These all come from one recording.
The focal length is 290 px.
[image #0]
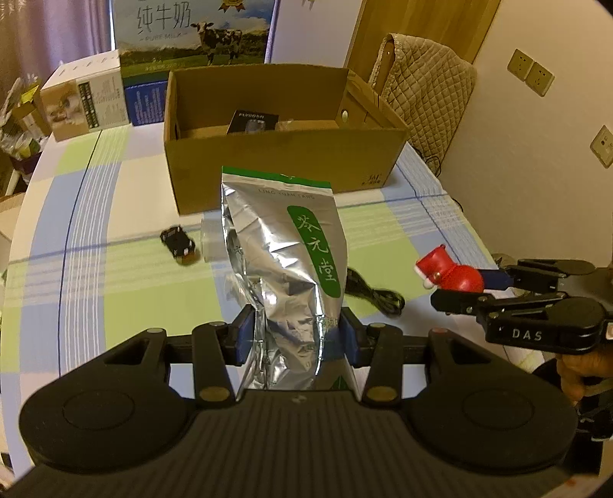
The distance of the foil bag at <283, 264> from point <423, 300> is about 29.9 centimetres.
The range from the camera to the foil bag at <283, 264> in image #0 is 13.7 centimetres.
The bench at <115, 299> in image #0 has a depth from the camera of 29.1 centimetres.
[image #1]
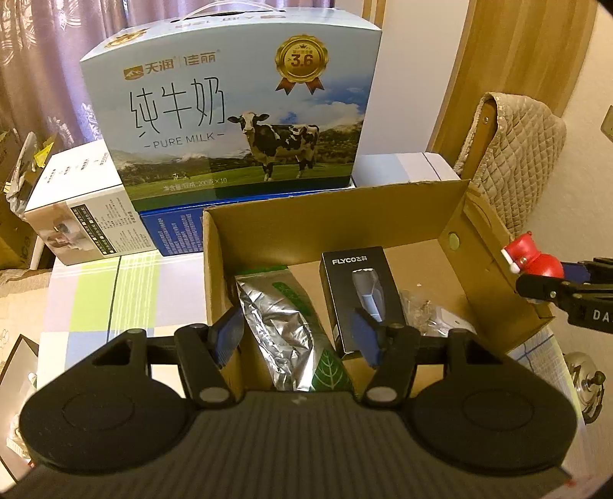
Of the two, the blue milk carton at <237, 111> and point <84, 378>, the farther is the blue milk carton at <237, 111>.
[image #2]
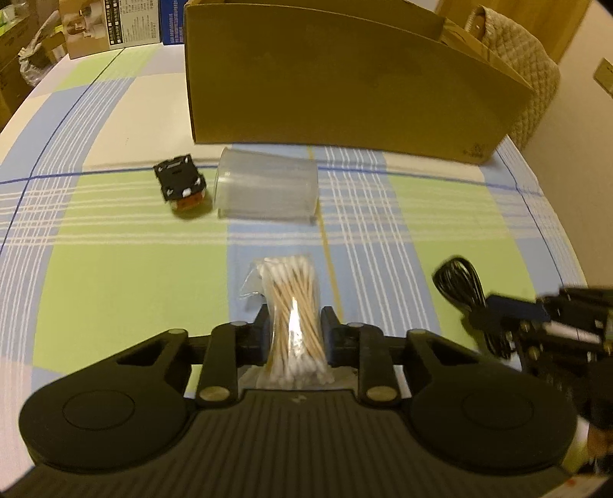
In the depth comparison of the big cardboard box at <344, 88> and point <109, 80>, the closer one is the big cardboard box at <344, 88>.
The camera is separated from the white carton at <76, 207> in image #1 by 28.1 centimetres.
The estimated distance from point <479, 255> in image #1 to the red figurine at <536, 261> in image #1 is 16.3 centimetres.
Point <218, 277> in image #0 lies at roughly 33.6 centimetres from the camera.
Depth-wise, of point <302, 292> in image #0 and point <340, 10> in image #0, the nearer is point <302, 292> in image #0.
